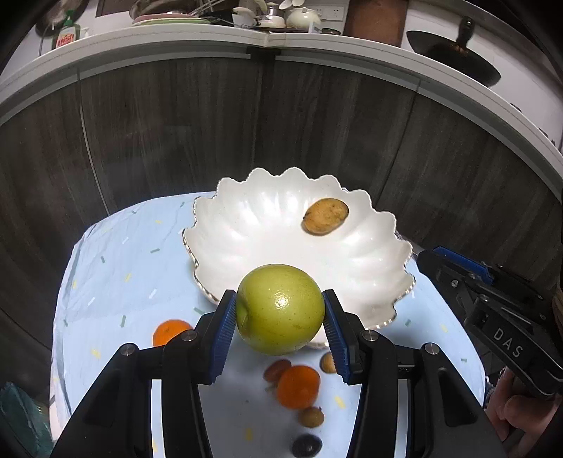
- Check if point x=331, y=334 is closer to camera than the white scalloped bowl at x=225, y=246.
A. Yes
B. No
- A
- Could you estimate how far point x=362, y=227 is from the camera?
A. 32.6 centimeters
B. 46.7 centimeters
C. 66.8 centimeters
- A
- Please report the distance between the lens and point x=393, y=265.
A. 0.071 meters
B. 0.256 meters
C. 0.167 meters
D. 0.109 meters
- B
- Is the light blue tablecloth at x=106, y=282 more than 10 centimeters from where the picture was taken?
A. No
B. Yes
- B
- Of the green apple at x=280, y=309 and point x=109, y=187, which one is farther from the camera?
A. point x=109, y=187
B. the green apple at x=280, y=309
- A
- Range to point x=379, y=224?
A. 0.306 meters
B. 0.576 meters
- A
